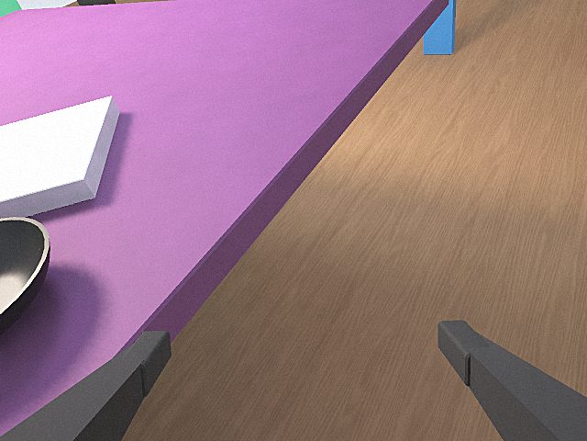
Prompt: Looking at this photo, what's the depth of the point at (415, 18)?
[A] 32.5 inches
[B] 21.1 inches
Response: [B]

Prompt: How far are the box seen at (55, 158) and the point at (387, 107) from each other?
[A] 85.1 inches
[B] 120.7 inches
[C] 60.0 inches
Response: [C]

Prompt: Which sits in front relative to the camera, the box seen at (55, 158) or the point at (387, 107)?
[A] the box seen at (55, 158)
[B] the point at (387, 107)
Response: [A]

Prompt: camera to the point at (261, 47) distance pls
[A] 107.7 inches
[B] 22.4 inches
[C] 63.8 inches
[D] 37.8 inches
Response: [B]

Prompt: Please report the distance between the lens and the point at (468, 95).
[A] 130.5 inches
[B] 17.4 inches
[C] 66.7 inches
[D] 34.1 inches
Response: [C]

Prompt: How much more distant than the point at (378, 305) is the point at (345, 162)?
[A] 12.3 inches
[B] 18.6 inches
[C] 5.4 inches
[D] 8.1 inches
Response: [B]

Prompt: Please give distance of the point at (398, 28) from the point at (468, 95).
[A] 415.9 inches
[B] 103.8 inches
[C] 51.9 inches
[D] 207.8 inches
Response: [C]

